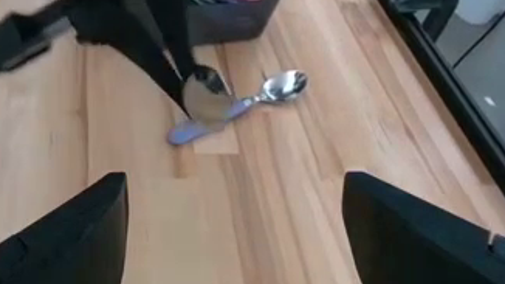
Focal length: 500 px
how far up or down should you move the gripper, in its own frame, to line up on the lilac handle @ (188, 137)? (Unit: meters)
down by 0.14m

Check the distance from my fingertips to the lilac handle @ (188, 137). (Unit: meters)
0.35m

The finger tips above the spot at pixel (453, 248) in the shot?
yes

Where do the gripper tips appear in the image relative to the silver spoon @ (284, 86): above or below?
below

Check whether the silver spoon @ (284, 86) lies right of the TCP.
yes

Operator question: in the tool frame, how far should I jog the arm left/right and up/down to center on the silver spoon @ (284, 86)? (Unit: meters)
right by 0.08m; down by 0.11m

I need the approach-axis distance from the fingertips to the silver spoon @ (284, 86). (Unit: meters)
0.40m

